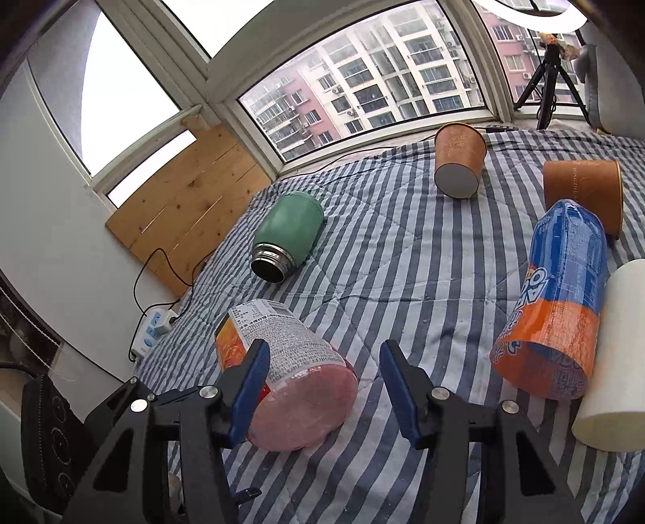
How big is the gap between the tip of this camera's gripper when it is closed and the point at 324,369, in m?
0.013

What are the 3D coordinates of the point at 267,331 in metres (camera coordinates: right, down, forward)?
(-0.037, 0.034, 0.158)

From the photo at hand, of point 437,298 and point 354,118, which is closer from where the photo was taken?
point 437,298

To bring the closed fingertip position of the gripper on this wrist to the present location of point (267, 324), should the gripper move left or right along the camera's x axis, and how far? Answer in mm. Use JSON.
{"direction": "left", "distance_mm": 40}

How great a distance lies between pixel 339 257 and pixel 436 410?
0.792 feet

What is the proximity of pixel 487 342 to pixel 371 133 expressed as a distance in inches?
23.61

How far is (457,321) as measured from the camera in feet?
0.559

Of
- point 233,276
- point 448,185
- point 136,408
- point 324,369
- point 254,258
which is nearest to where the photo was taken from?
point 136,408

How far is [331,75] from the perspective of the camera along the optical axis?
1.526 feet

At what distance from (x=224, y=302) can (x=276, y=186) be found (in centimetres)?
36.3

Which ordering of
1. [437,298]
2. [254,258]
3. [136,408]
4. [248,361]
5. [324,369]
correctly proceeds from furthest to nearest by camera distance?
[254,258] > [437,298] > [324,369] > [248,361] > [136,408]

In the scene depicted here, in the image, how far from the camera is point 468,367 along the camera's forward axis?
144mm

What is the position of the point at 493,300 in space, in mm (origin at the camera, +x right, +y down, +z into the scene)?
(134, 16, 163)

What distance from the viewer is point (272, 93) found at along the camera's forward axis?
560mm

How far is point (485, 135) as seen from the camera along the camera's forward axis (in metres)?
0.291

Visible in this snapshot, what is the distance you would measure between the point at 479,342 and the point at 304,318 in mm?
176

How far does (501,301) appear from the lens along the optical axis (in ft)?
0.518

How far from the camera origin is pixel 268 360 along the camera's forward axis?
11.8cm

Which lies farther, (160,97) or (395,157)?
(160,97)

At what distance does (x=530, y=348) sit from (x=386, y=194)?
0.971 ft

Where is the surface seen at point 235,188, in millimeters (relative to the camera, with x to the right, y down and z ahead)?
(-260, -268, 667)

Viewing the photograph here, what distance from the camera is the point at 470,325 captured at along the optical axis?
0.162m

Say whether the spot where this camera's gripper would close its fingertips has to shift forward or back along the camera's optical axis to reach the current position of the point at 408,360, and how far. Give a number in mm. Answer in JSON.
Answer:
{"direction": "forward", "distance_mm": 43}

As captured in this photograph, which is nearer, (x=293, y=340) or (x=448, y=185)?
(x=293, y=340)

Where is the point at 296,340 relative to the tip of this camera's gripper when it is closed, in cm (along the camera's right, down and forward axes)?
(-1.8, 0.0, 1.8)

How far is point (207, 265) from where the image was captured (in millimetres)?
537

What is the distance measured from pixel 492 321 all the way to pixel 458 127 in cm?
24.3
